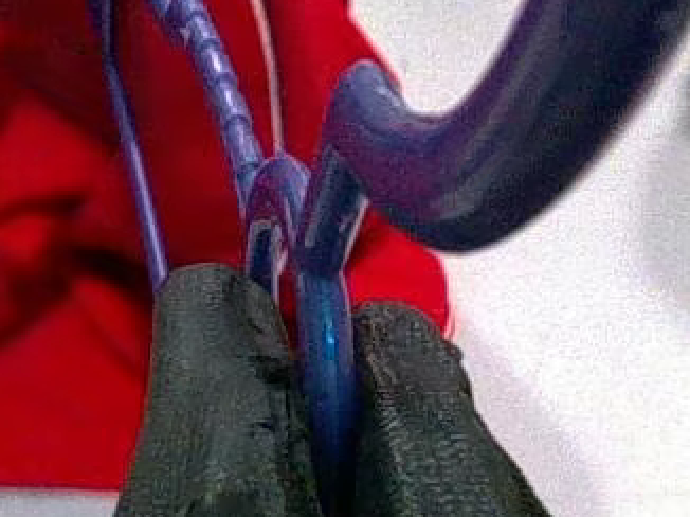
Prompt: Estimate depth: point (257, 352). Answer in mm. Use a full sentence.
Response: From where the picture was taken, point (257, 352) is about 74 mm away.

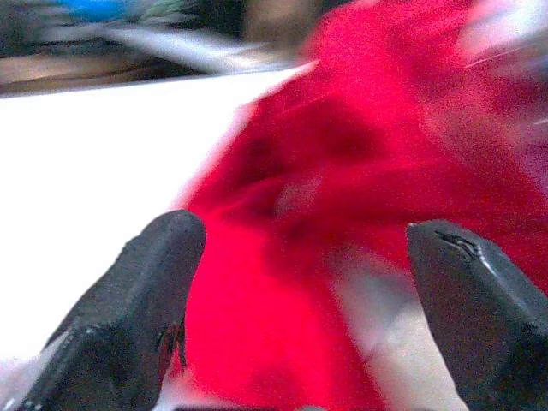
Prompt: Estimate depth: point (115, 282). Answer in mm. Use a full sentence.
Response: From where the picture was taken, point (115, 282) is about 63 mm away.

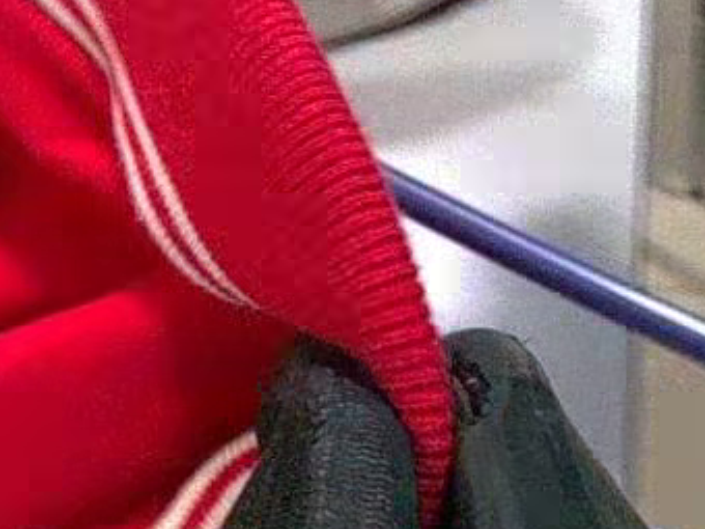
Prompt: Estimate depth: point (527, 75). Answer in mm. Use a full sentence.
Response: From where the picture was taken, point (527, 75) is about 364 mm away.

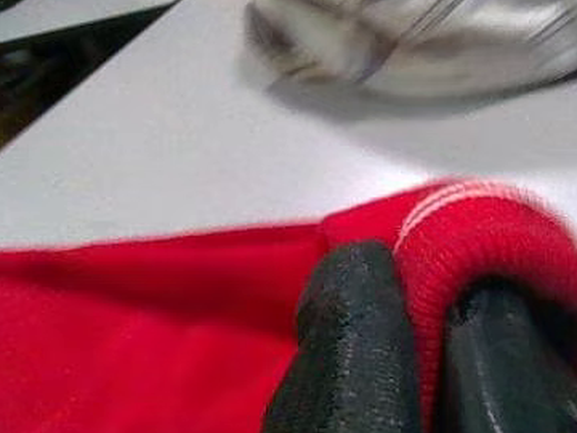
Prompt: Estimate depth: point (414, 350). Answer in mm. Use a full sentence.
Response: From where the picture was taken, point (414, 350) is about 66 mm away.

